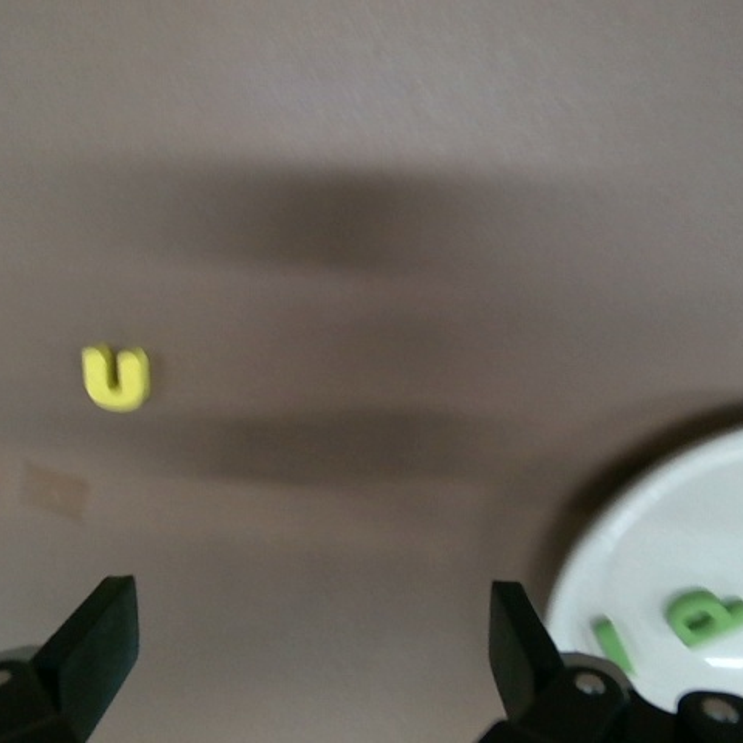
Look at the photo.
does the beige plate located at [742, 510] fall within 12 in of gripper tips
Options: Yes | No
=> Yes
